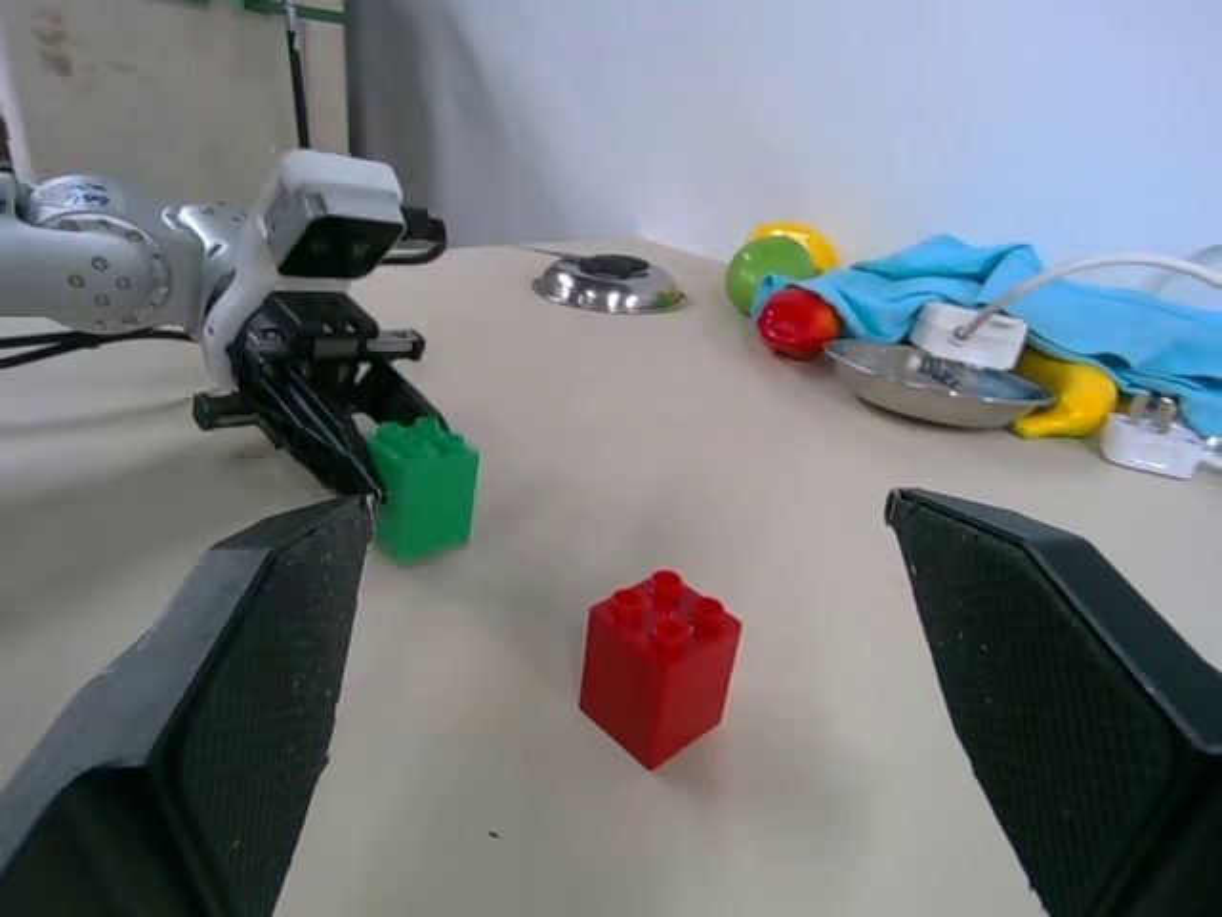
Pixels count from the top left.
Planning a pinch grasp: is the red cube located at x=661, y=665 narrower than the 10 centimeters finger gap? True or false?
True.
